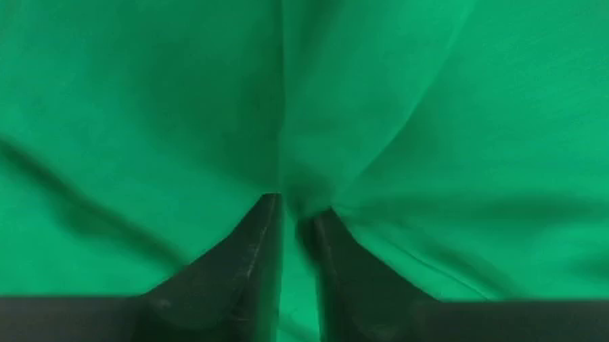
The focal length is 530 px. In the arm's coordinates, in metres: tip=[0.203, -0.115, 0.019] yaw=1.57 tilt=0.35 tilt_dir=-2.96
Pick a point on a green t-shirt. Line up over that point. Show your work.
Green t-shirt: pixel (409, 25)
Where the gripper would land: (294, 197)
Gap right in the image: about 0.027 m
Gap up in the image: about 0.052 m
Image right, in the arm's axes = (cos(yaw), sin(yaw)) = (cos(1.57), sin(1.57)) = (0.001, 1.000)
Image up, in the arm's axes = (-sin(yaw), cos(yaw)) = (-1.000, 0.001)
Move = gap right * image right + gap up * image up = 0.027 * (0.001, 1.000) + 0.052 * (-1.000, 0.001) = (-0.052, 0.027) m
Goal = tip + move = (0.203, -0.115) + (-0.052, 0.027) = (0.151, -0.088) m
Distance to move = sqrt((-0.052)^2 + 0.027^2) = 0.059 m
Already lined up (within 0.02 m)? 0.059 >= 0.02, so no
